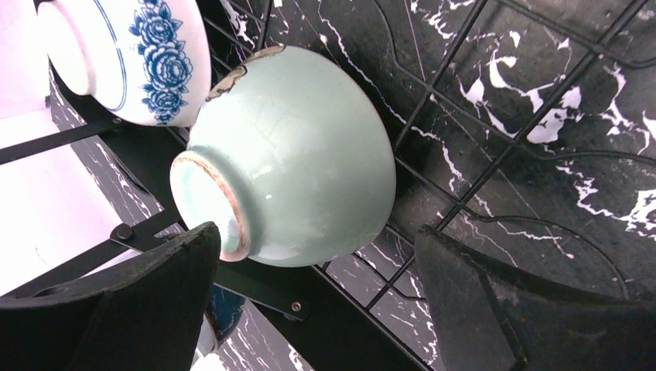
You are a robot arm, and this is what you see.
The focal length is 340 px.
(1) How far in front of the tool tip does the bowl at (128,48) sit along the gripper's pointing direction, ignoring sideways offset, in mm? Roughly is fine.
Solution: 91 mm
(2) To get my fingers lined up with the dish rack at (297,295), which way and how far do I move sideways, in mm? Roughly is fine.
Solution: Left by 13 mm
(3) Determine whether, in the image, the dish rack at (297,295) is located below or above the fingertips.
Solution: Below
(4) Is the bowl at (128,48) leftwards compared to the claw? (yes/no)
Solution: Yes
